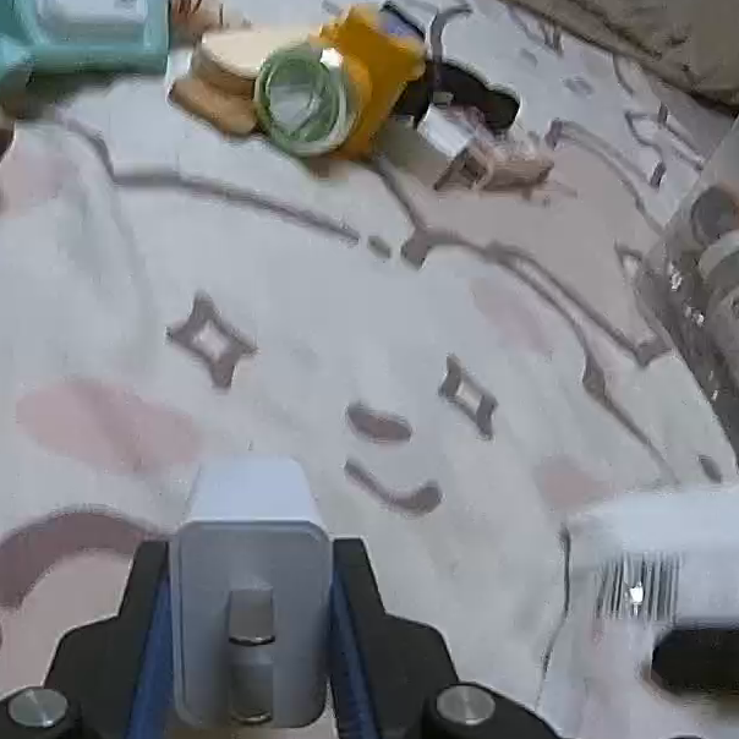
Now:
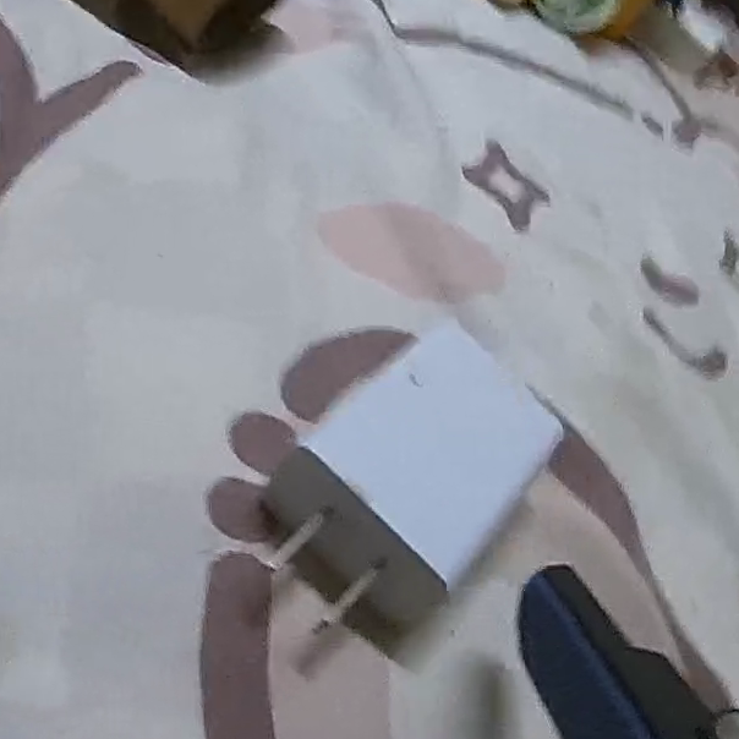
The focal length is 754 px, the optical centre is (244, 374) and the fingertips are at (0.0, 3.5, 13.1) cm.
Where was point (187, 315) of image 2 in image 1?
out of view
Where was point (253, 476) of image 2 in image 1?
out of view
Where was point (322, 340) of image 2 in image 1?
[20, 526]
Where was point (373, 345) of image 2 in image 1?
[70, 526]
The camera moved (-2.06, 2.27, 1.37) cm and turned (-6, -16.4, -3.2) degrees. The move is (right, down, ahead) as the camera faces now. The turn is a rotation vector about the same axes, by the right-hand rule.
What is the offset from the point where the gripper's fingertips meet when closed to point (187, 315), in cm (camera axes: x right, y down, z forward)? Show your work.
Match in image 1: out of view, so can't triangulate
Depth by eye ≈ 15.3 cm
Right of the camera = (x − centre x) × depth ÷ focal length = (187 − 244) × 15.3 ÷ 754 = -1.2 cm
Down from the camera = (y − centre y) × depth ÷ focal length = (315 − 374) × 15.3 ÷ 754 = -1.2 cm
From the fingertips = (right, down, depth) − fingertips = (-1.2, -1.2, 15.3) − (0.0, 3.5, 13.1) = (-1.2, -4.7, 2.2) cm
Between the fingers? no
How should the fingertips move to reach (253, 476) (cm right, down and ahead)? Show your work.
Match in image 1: out of view, so can't triangulate
Depth by eye ≈ 13.6 cm
Right of the camera = (x − centre x) × depth ÷ focal length = (253 − 244) × 13.6 ÷ 754 = 0.2 cm
Down from the camera = (y − centre y) × depth ÷ focal length = (476 − 374) × 13.6 ÷ 754 = 1.8 cm
From the fingertips = (right, down, depth) − fingertips = (0.2, 1.8, 13.6) − (0.0, 3.5, 13.1) = (0.2, -1.7, 0.5) cm
Between the fingers? maybe
